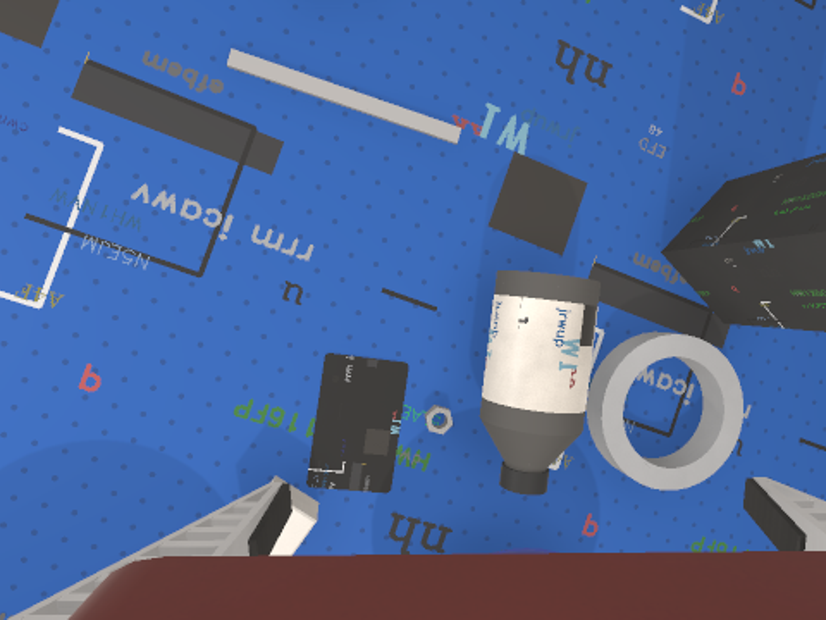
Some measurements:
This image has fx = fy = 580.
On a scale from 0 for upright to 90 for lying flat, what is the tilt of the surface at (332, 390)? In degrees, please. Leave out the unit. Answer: 90
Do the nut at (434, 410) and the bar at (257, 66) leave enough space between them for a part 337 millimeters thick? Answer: No.
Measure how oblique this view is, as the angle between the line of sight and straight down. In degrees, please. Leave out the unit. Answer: 7
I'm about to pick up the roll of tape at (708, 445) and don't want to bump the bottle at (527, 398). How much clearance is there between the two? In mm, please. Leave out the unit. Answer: 19
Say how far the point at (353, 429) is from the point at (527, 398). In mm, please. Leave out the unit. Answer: 117
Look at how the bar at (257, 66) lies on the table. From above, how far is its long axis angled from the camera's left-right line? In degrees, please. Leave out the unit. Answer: 15
